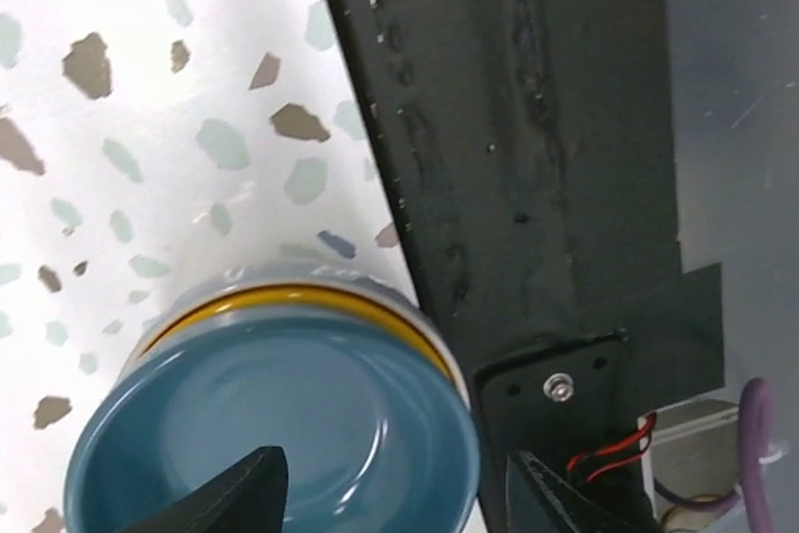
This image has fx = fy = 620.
Input: how far is the teal bowl near x=301, y=426 in front of gripper along the direction its pointing
In mm, please. Answer in JSON.
Output: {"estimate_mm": 49}
Input: how far sideways is the teal bowl near x=301, y=426 from the tool tip
In mm, please. Answer in JSON. Positive means right.
Output: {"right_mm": -37}
